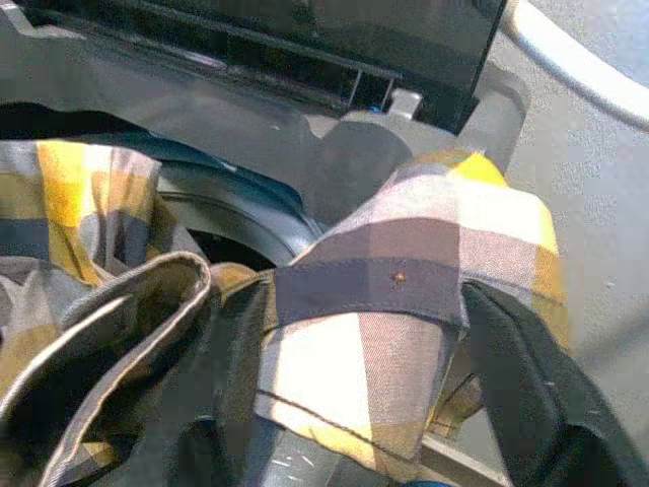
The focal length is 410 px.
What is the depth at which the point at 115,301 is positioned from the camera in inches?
3.74

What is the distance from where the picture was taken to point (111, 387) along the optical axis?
0.088 metres

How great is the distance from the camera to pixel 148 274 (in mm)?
104

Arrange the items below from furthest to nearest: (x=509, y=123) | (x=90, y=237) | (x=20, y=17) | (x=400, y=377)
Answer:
1. (x=20, y=17)
2. (x=90, y=237)
3. (x=509, y=123)
4. (x=400, y=377)

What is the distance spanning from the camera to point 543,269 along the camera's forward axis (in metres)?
0.124

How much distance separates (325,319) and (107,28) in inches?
12.97

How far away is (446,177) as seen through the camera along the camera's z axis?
0.144 meters

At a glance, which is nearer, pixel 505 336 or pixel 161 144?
pixel 505 336

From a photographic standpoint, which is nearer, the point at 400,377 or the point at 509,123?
the point at 400,377

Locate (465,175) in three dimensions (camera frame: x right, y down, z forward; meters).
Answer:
(0.051, -0.023, 0.146)

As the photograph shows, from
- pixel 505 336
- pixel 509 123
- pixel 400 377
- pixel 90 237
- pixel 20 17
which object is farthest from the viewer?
pixel 20 17

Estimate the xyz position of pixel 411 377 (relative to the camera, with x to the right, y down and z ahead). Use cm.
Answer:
(2.3, 3.7, 10.8)

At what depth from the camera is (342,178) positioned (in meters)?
0.248

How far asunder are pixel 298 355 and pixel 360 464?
0.031 m

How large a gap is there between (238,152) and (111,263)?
0.118 meters

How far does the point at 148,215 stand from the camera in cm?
28.6

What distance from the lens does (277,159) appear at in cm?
28.6

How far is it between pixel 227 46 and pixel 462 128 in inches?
6.59

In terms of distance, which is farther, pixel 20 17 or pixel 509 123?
pixel 20 17

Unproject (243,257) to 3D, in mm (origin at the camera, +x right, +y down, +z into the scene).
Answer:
(-80, 18, 408)

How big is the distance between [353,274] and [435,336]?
2.8 cm

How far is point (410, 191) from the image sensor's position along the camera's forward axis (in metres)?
0.139

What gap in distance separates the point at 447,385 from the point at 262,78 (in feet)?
0.722
